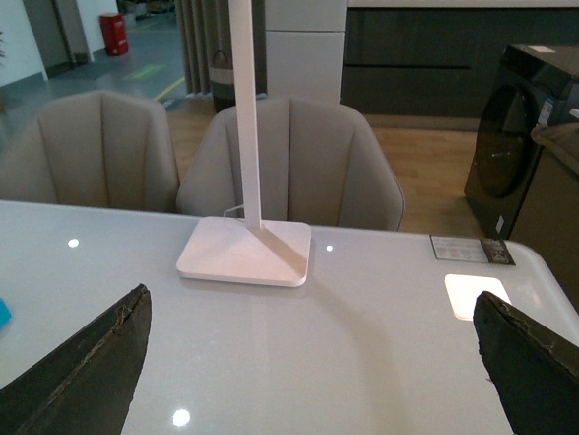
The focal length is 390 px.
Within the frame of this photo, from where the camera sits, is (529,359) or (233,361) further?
(233,361)

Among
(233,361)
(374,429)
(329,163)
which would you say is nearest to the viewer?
(374,429)

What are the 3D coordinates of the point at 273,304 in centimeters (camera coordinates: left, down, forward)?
(2.6, 13.8, 62.7)

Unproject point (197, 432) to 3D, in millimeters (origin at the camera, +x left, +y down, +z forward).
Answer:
(108, 252, 455)

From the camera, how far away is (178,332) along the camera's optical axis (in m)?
0.572

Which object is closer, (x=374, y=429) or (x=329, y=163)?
(x=374, y=429)

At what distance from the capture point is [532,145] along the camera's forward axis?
5.609 feet

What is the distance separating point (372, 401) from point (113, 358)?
47.9cm

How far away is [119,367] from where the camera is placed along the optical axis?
0.268 ft

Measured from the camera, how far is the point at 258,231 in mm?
754

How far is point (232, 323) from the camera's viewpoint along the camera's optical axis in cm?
59.2

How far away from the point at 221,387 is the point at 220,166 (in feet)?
1.733

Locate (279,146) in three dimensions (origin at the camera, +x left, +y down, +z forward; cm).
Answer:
(2.5, -16.7, 92.4)

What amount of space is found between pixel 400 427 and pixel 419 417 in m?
0.029

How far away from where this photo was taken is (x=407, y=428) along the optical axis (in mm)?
462

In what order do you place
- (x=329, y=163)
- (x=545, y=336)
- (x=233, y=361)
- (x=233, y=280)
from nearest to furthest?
(x=545, y=336), (x=233, y=361), (x=233, y=280), (x=329, y=163)

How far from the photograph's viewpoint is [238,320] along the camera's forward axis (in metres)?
0.598

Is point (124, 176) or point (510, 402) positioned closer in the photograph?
point (510, 402)

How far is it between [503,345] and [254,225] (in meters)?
0.671

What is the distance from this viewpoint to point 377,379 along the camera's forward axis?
1.698ft

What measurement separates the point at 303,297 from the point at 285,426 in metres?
0.214

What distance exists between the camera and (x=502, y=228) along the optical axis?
195.2cm
